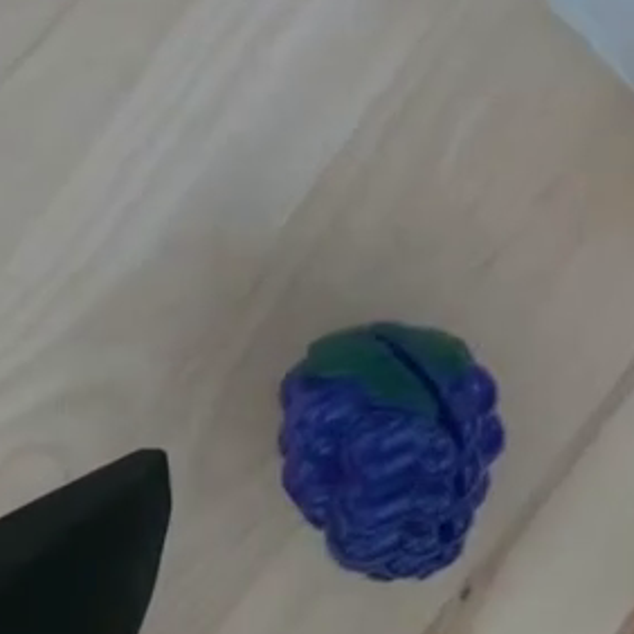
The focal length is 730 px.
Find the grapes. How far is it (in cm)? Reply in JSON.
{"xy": [387, 448], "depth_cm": 14.3}
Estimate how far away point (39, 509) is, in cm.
8.4
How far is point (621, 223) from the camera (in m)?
0.19
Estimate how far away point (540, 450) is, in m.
0.20
